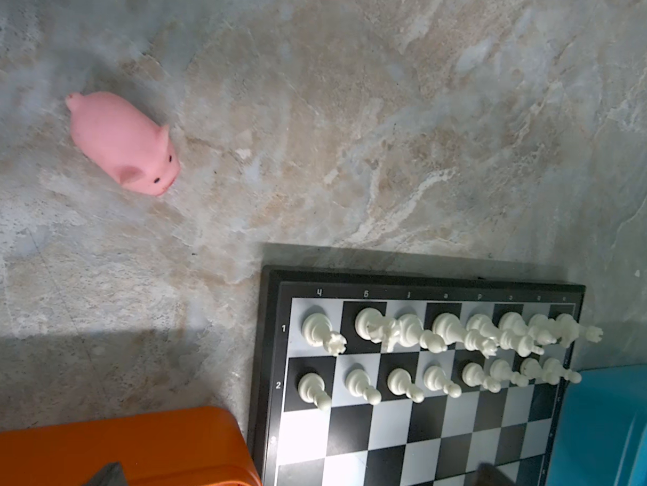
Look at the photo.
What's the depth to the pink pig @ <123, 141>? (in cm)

15.0 cm or so.

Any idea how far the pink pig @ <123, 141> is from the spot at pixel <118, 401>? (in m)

Looks like 0.124 m.

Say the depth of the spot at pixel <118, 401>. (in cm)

The depth is 17.9 cm.

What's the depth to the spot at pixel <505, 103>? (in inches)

I'd say 11.0 in.

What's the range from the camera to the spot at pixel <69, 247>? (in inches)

About 6.5 in.

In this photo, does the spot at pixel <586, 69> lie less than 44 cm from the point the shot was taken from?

Yes.

